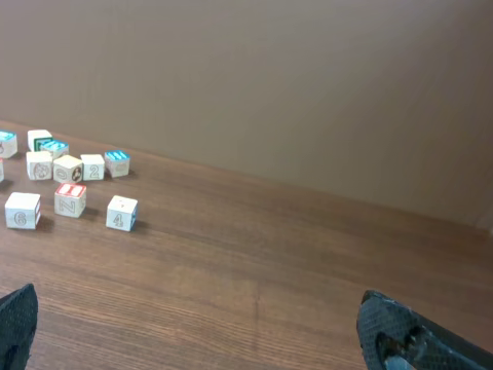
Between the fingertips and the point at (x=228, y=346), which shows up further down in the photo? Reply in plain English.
The point at (x=228, y=346) is further down in the photo.

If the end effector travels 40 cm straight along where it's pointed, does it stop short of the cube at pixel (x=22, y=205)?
no

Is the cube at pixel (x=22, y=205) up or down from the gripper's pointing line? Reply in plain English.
Shift down.

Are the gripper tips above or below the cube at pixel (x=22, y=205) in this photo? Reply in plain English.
In the photo, the gripper tips are below the cube at pixel (x=22, y=205).

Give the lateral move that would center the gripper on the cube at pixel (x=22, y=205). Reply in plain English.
Best guess: 19.5 cm to the left.

